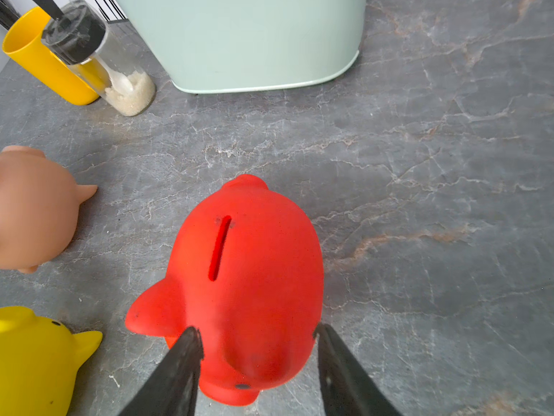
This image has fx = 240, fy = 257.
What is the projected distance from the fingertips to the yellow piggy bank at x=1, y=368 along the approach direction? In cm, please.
4 cm in the pointing direction.
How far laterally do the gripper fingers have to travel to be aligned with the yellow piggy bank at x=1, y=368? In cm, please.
Approximately 18 cm left.
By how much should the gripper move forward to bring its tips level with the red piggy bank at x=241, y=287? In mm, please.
Estimated 23 mm.
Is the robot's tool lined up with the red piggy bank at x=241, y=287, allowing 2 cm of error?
Yes
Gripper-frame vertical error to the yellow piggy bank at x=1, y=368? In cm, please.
You'd move 8 cm down.
